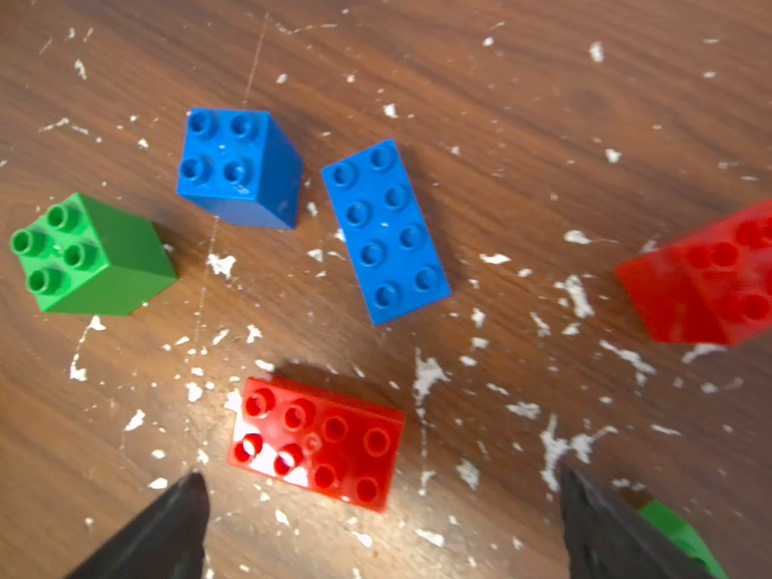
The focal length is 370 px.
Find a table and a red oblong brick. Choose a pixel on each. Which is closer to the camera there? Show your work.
Table: at (2, 70), depth ≈ 20.3 cm
Red oblong brick: at (315, 443), depth ≈ 14.0 cm
Compare the depths: 14.0 < 20.3
Answer: red oblong brick
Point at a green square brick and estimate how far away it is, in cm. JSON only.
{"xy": [89, 255], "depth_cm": 13.6}
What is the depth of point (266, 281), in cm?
16.9
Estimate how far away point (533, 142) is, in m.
0.160
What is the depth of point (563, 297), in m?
0.152
